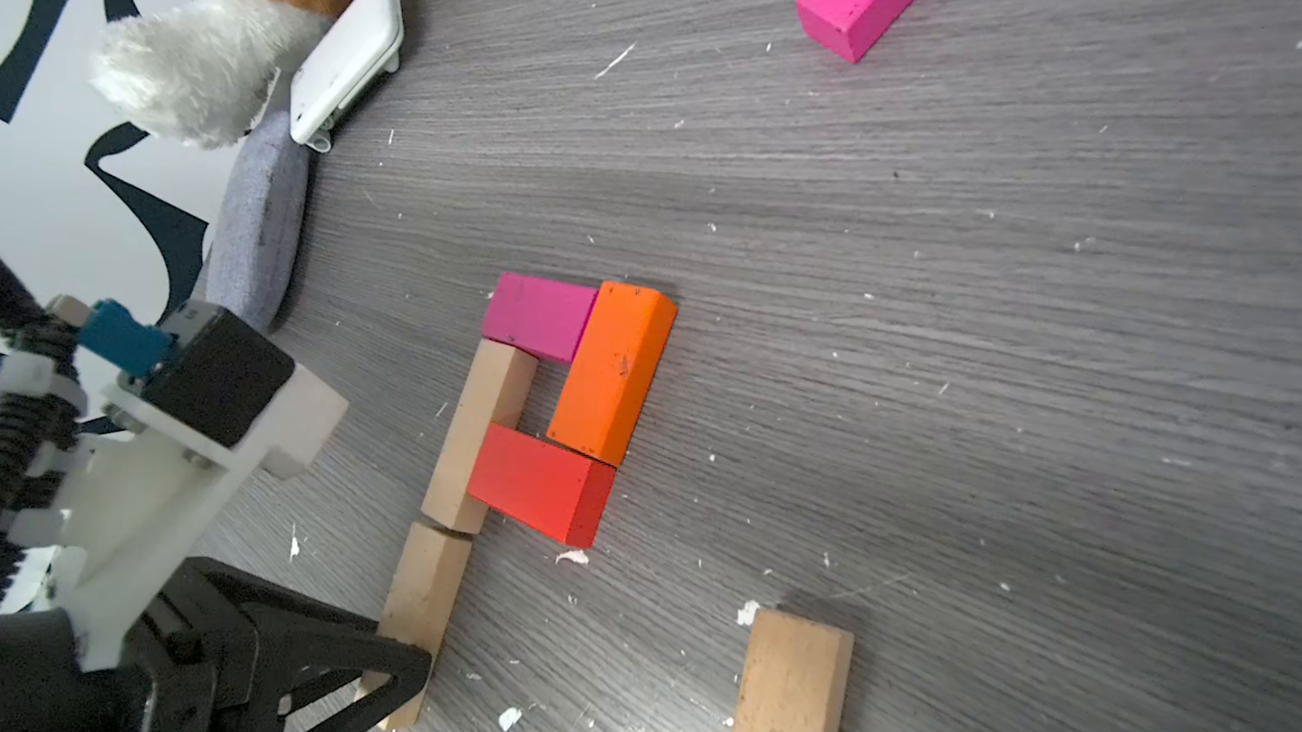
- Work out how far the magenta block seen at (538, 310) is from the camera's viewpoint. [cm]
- about 24.0 centimetres
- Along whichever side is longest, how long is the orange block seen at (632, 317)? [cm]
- about 5.9 centimetres
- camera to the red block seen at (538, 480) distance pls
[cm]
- about 21.7 centimetres
